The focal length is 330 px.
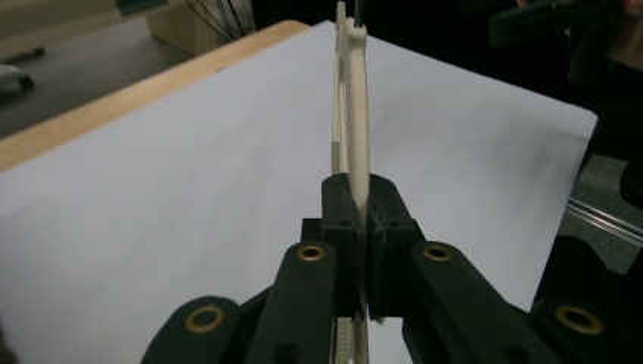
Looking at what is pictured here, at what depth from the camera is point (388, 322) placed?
10.21 inches

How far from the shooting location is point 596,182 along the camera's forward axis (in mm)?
1220

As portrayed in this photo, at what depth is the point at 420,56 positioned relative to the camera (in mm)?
574

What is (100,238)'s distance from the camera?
0.301 m

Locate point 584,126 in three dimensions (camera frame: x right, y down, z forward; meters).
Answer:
(0.363, -0.075, 0.447)

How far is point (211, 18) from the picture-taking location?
5.263ft

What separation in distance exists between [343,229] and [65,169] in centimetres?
40.2

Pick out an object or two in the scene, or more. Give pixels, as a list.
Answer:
- hanger [354,114]

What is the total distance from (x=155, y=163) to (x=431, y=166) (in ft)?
1.042

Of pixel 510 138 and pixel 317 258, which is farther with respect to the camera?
pixel 510 138

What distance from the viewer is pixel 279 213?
1.082ft

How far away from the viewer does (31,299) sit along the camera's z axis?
26.1cm

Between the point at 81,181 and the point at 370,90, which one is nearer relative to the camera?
the point at 81,181

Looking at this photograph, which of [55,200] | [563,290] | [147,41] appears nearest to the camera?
[55,200]

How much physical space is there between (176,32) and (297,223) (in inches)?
71.37

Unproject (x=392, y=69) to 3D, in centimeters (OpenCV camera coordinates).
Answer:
(11.8, -18.6, 54.1)

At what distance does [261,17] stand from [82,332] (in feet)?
4.909

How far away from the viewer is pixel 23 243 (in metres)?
0.294
